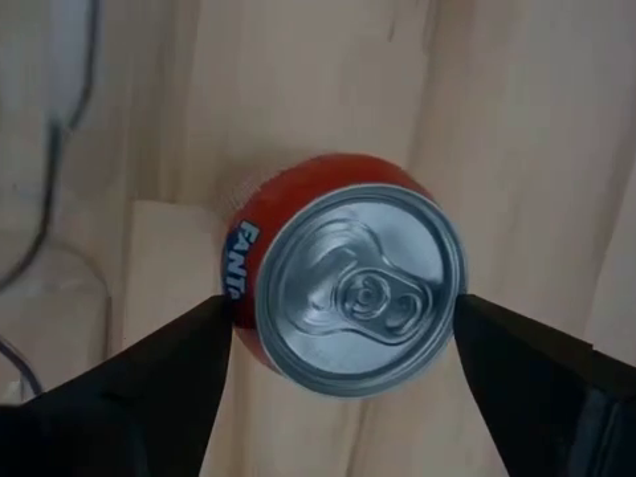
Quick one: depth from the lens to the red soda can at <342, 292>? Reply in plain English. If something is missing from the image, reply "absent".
In camera coordinates, the red soda can at <342, 292> has a depth of 4.0 inches.
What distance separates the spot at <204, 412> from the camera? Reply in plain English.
The spot at <204, 412> appears at a camera distance of 3.4 inches.
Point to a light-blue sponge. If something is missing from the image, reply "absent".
absent
